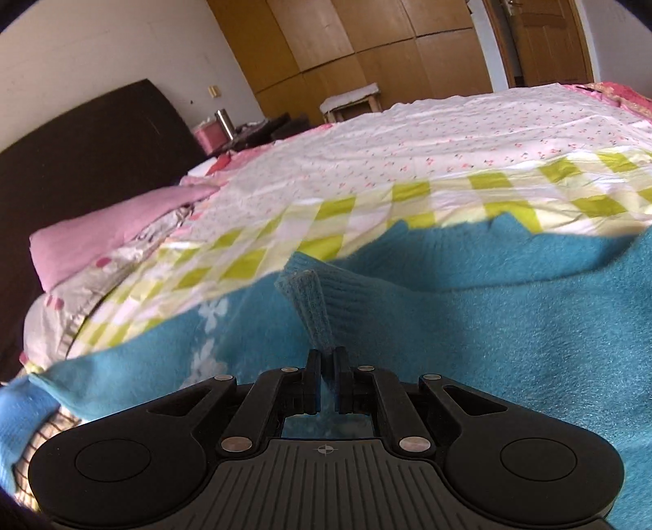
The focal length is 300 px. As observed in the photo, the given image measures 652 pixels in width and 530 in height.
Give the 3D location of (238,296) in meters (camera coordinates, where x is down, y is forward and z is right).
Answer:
(0.015, 0.317, -0.094)

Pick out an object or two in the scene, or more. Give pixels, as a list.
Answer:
- ribbed cuff [313,297]

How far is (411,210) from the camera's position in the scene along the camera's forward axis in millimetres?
339

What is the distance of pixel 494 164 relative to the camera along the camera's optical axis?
382mm

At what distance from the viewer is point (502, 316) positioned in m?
0.183

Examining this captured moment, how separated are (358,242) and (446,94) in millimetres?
1943

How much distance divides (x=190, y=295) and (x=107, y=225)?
61.6 centimetres

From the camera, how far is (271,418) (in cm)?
7.0

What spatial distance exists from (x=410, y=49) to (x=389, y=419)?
217.0cm

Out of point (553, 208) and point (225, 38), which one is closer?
point (553, 208)

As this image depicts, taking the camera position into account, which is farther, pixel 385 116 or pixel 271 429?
pixel 385 116

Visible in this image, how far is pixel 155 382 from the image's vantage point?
262 millimetres

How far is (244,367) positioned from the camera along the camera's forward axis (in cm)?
23.7

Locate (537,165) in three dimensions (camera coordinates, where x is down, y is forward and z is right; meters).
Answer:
(-0.168, 0.337, 0.302)

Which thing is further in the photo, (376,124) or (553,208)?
(376,124)

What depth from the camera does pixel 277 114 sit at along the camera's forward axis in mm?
2069

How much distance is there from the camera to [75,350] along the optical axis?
43.6cm

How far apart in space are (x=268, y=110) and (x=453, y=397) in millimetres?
2453
